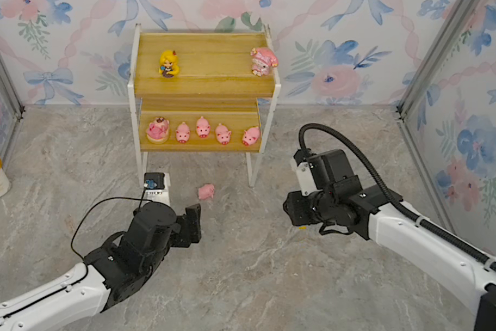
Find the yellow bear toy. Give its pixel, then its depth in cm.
(168, 58), 78.7 cm
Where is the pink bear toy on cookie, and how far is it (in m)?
(157, 131), 0.924 m
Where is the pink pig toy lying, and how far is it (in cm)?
(223, 135), 92.8 cm
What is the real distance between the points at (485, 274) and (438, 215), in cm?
63.3
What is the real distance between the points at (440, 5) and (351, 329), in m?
0.803
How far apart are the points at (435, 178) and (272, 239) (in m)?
0.536
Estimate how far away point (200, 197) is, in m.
1.023
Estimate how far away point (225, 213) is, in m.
1.011
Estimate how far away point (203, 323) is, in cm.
84.5
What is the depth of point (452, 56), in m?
1.067
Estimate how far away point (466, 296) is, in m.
0.477
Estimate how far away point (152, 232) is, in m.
0.613
